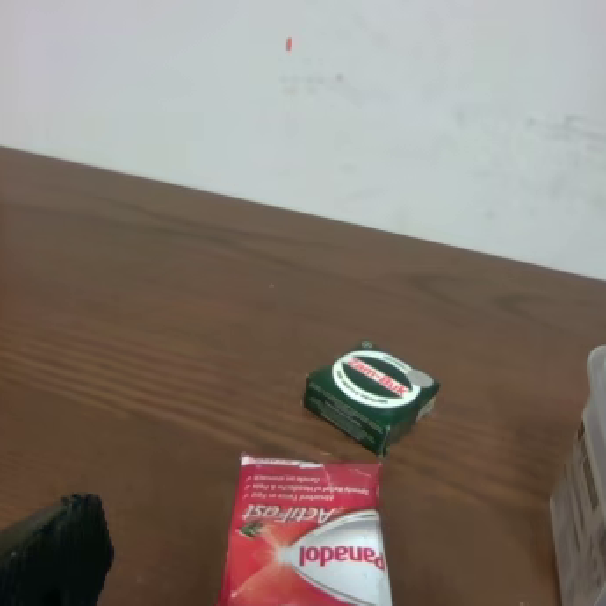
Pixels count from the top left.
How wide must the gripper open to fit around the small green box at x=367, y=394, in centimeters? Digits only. 6.2
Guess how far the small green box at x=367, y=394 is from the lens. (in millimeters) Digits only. 343
